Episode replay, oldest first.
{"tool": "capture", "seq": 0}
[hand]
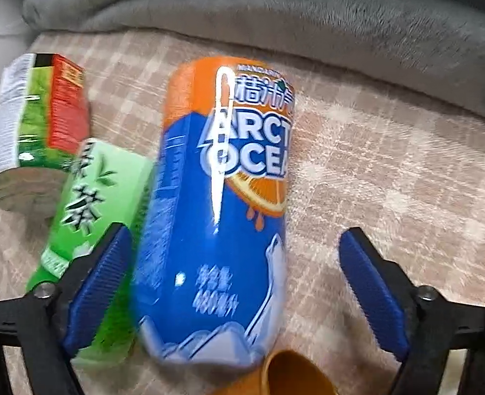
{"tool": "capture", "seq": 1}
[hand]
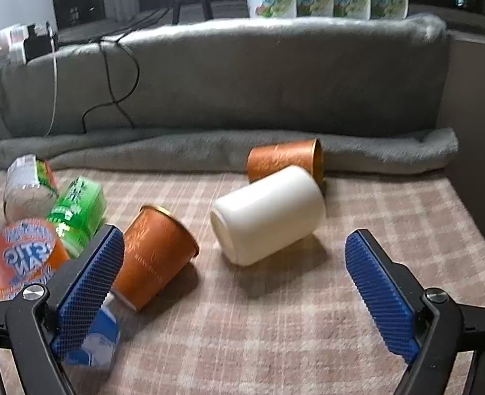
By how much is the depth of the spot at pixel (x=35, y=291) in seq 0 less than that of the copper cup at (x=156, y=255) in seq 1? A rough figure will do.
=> 7 inches
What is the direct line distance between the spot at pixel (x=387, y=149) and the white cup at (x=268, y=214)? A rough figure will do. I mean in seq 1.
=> about 8 inches
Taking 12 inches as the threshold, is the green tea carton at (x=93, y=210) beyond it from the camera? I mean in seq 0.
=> no
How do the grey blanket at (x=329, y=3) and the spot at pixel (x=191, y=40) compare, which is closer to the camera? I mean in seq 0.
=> the grey blanket at (x=329, y=3)
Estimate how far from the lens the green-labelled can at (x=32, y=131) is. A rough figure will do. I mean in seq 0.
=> about 5 inches
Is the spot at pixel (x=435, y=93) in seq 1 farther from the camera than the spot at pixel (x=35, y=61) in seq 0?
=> yes
